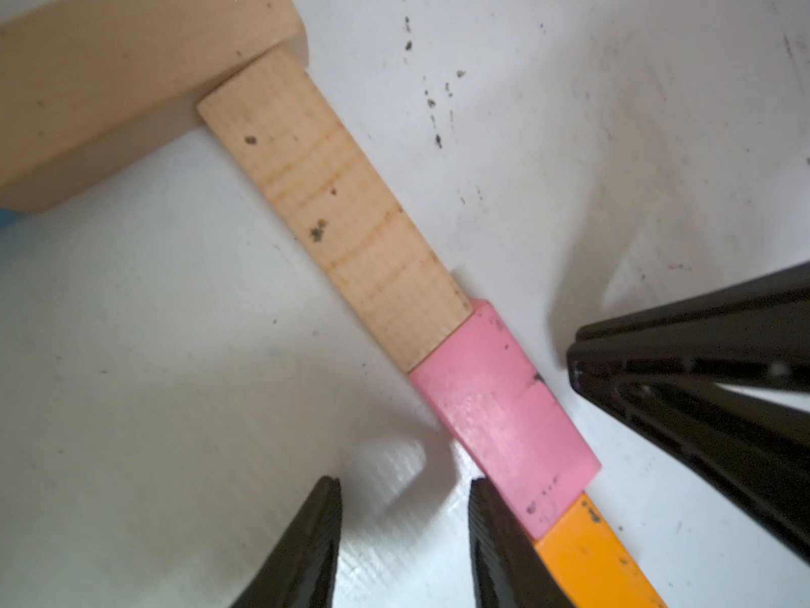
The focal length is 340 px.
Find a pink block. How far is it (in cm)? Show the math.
Position in the image: (477, 381)
Edges: (448, 339), (573, 501)
Size in pixels = sqrt((573 - 448)^2 + (501 - 339)^2) = 205 px
Physical size ≈ 5.9 cm
Distance = focal length * physical size / size in pixels = 340 * 5.9 / 205 = 9.8 cm
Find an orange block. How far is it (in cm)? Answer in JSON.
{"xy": [592, 566], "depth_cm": 10.3}
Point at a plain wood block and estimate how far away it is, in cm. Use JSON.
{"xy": [55, 98], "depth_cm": 6.8}
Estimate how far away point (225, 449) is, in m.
0.084
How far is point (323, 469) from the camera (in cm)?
9.0
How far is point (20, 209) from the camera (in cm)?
7.2
